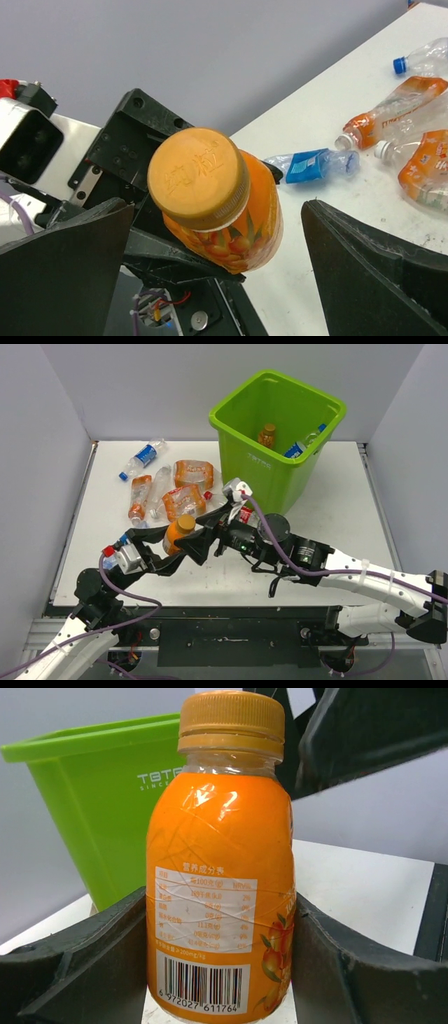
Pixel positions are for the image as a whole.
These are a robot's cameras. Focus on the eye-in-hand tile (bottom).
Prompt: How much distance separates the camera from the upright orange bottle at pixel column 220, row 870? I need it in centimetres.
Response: I'd say 9.5 cm.

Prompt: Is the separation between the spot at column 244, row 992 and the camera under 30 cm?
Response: yes

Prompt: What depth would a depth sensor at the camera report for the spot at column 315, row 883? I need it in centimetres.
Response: The depth is 68.0 cm.

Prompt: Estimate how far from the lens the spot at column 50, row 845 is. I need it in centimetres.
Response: The camera is 67.7 cm from the spot at column 50, row 845.

